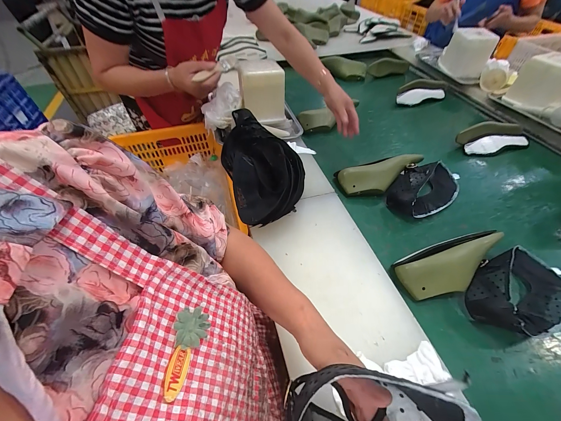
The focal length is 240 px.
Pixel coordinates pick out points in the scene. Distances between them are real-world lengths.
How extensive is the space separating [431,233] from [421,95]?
0.766 m

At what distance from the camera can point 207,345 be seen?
0.783 feet

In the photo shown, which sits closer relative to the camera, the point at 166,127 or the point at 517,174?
the point at 517,174

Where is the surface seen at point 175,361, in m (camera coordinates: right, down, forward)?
(-0.094, 0.135, 0.215)

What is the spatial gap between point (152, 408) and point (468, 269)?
58.3 centimetres

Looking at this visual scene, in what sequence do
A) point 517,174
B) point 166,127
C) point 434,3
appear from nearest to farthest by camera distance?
point 517,174
point 166,127
point 434,3

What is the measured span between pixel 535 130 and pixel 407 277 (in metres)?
0.928

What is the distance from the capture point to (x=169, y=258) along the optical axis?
23.9 cm

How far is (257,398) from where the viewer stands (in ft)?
0.898

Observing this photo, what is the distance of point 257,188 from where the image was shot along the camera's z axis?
61.8 centimetres

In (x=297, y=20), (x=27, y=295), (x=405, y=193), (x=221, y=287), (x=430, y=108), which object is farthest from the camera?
(x=297, y=20)

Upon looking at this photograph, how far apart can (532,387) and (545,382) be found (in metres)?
0.026

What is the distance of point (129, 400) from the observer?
0.593ft

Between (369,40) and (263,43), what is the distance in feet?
2.086

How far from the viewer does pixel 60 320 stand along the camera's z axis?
6.05 inches

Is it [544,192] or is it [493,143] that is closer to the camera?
[544,192]

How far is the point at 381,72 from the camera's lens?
1.267m

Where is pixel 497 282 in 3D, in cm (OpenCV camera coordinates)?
(42.5, 14.0, 46.8)

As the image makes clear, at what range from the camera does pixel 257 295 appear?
0.336 meters

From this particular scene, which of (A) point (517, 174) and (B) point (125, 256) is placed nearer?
(B) point (125, 256)

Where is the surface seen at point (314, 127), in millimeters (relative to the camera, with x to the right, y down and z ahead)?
(134, -328, 939)

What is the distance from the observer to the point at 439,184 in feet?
2.372

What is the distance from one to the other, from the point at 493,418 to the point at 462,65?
1380 millimetres
